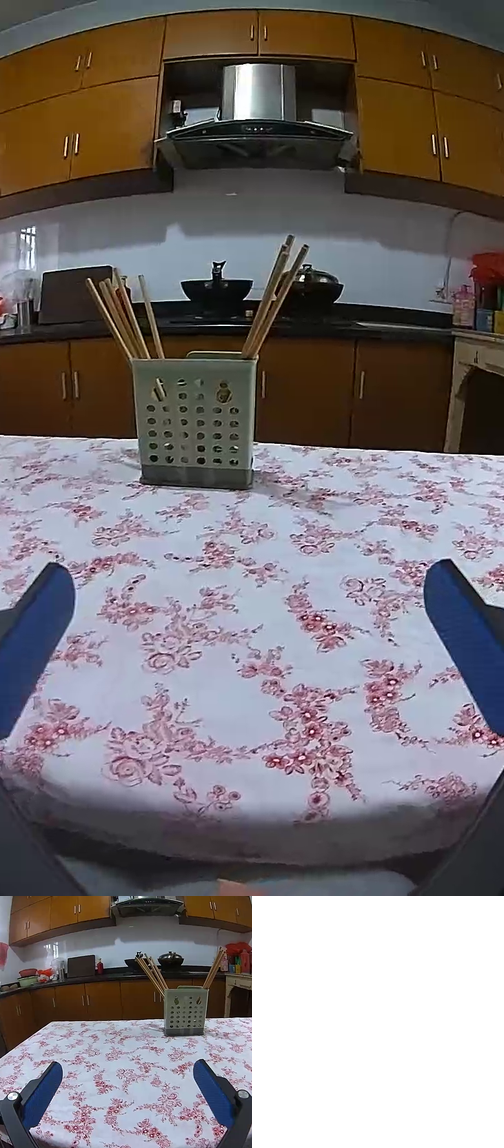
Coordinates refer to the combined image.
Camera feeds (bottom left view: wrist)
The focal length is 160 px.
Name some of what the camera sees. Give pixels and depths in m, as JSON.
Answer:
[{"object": "floral tablecloth", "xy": [128, 1068], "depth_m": 0.329}, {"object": "perforated chopstick holder", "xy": [184, 1014], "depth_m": 0.444}]

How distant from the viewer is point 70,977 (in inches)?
82.79

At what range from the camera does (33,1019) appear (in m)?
1.790

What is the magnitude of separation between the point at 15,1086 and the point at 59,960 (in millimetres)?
2211

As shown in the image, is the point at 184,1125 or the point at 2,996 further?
the point at 2,996

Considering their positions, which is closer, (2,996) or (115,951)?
(2,996)

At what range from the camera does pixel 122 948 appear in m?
2.009

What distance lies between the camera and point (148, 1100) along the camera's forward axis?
0.772 ft

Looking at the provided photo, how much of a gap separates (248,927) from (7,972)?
3.577 meters

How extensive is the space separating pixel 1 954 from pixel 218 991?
9.403ft

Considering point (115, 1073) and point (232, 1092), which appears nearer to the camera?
point (232, 1092)

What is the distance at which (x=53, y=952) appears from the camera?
209.2 centimetres

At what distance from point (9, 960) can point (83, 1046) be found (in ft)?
7.916

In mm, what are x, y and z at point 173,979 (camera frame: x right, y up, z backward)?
(495, 438, -1548)

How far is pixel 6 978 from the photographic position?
5.946 feet

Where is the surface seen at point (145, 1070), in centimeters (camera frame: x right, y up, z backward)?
(4.1, -10.1, -32.0)

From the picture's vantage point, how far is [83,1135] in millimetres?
170

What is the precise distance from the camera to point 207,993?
0.414m
